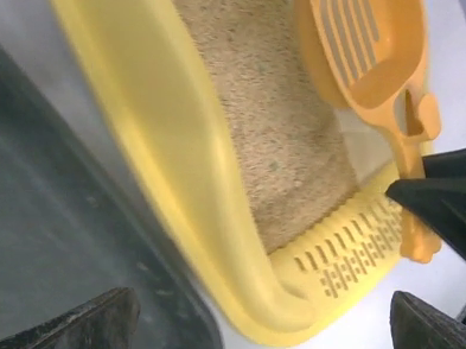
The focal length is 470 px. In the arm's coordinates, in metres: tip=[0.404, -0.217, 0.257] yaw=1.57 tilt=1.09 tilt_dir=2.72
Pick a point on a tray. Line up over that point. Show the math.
Tray: pixel (32, 192)
Going straight down, the gripper lands at: (83, 288)
Error right in the image ≈ -0.037 m
Error up in the image ≈ 0.067 m
Image right, in the arm's axes = (cos(yaw), sin(yaw)) = (cos(1.57), sin(1.57)) = (0.001, 1.000)
Image up, in the arm's axes = (-sin(yaw), cos(yaw)) = (-1.000, 0.001)
Move = error right × image right + error up × image up = -0.037 × (0.001, 1.000) + 0.067 × (-1.000, 0.001) = (-0.067, -0.037) m
Target = tip + move = (0.404, -0.217) + (-0.067, -0.037) = (0.337, -0.254) m
Length of the move = √((-0.067)² + (-0.037)²) = 0.077 m
Lined up already (within 0.02 m)? 0.077 ≥ 0.02, so no
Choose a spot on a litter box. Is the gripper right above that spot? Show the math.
Litter box: pixel (163, 133)
Going straight down, the gripper lands at: (83, 288)
Error right in the image ≈ 0.018 m
Error up in the image ≈ 0.095 m
Image right, in the arm's axes = (cos(yaw), sin(yaw)) = (cos(1.57), sin(1.57)) = (0.001, 1.000)
Image up, in the arm's axes = (-sin(yaw), cos(yaw)) = (-1.000, 0.001)
Move = error right × image right + error up × image up = 0.018 × (0.001, 1.000) + 0.095 × (-1.000, 0.001) = (-0.095, 0.018) m
Target = tip + move = (0.404, -0.217) + (-0.095, 0.018) = (0.309, -0.199) m
Length of the move = √((-0.095)² + 0.018²) = 0.097 m
Lined up (within 0.02 m)? 0.097 ≥ 0.02, so no
